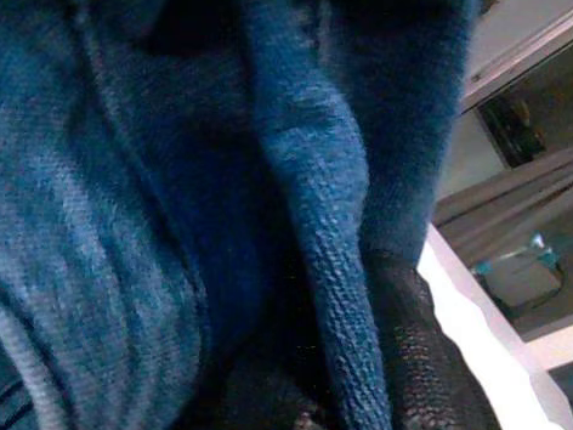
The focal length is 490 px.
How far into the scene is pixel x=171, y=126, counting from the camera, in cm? 8.2cm
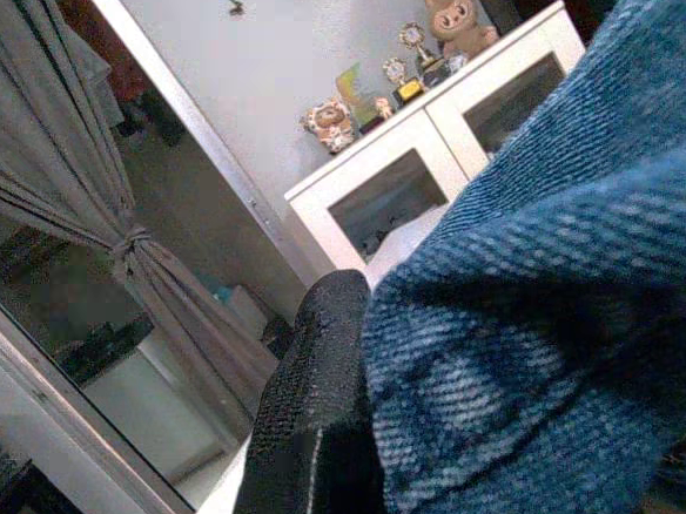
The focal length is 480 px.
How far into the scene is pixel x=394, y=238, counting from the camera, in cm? 91.4cm
